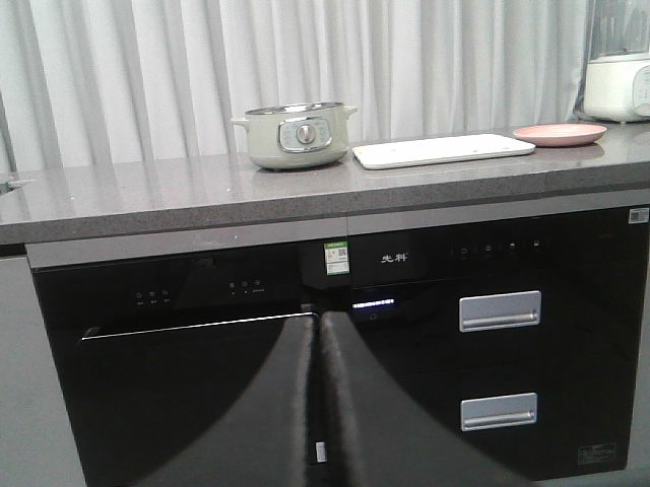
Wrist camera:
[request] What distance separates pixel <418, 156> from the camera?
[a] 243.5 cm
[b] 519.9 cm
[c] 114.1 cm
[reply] [c]
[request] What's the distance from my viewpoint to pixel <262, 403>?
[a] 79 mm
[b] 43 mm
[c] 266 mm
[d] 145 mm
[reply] [a]
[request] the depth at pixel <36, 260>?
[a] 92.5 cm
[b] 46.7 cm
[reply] [a]
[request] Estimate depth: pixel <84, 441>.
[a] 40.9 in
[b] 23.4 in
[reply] [a]
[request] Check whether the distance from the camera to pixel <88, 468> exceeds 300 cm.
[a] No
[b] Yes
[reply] [a]
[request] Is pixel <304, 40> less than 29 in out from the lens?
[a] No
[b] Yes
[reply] [a]
